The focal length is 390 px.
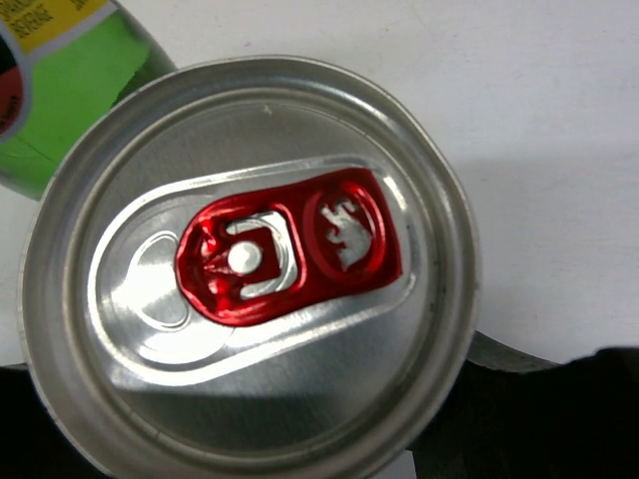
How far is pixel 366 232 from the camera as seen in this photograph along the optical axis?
0.05 m

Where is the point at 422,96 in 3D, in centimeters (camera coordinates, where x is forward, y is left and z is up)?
(19.2, -4.7, 6.9)

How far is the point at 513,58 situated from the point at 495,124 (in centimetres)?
3.7

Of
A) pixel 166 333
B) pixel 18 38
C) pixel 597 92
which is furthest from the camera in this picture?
pixel 597 92

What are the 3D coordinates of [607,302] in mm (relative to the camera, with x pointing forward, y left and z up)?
(165, -119, -28)

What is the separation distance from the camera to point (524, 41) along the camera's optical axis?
19.3 cm

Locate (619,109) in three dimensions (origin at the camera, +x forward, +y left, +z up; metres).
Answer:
(0.182, -0.137, 0.060)

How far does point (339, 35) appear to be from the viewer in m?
0.20

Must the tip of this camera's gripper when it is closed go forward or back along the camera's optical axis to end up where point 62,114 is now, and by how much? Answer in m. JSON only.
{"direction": "back", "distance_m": 0.056}

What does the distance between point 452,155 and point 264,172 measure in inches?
5.95

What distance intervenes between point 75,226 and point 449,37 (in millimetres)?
201

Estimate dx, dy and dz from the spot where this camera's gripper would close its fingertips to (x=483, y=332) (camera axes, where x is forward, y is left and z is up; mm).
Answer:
(18, -72, -22)

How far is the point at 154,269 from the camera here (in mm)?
47

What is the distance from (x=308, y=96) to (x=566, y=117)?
17.6cm

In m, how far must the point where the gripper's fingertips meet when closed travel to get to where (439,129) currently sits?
0.10

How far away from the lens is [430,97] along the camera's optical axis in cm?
19.1

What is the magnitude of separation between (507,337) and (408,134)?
141 mm

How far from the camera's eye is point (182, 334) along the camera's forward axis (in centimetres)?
4.5

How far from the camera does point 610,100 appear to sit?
0.601 ft

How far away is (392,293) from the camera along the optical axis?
4.7cm

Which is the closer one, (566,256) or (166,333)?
(166,333)

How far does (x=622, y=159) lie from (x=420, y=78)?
0.10 metres

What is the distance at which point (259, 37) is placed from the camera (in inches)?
8.14

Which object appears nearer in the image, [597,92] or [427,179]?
[427,179]

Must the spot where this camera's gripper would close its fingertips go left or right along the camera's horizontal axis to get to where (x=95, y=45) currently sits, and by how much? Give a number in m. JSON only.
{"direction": "left", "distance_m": 0.052}

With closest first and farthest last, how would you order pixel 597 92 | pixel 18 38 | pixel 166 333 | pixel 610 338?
pixel 166 333
pixel 18 38
pixel 610 338
pixel 597 92

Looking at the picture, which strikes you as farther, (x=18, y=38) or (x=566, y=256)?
(x=566, y=256)
